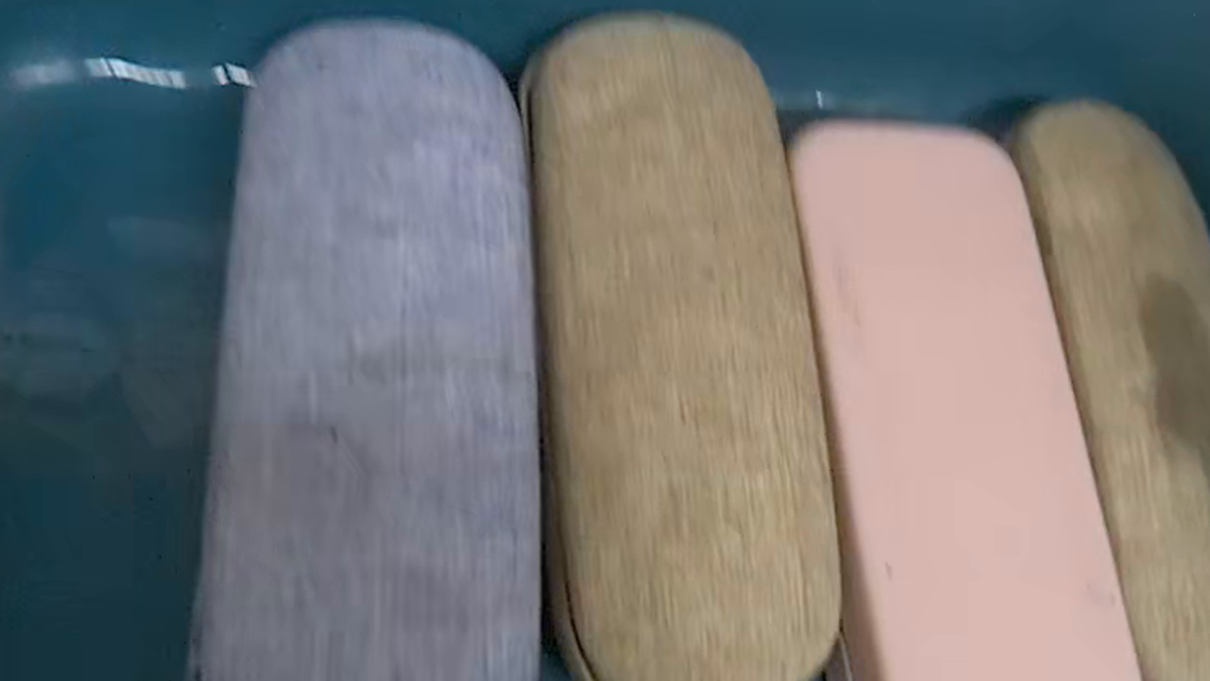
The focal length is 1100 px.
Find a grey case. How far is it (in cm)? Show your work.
Location: (373, 473)
Edges: (215, 406), (537, 435)
Size in the image = sqrt((537 - 215)^2 + (435 - 406)^2) = 323 px
True size ≈ 5.9 cm
Distance from the camera = focal length * true size / size in the image = 1100 * 5.9 / 323 = 20.1 cm
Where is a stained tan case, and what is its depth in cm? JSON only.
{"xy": [1166, 391], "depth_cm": 28.1}
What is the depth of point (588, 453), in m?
0.22
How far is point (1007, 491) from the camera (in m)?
0.26
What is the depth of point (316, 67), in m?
0.24
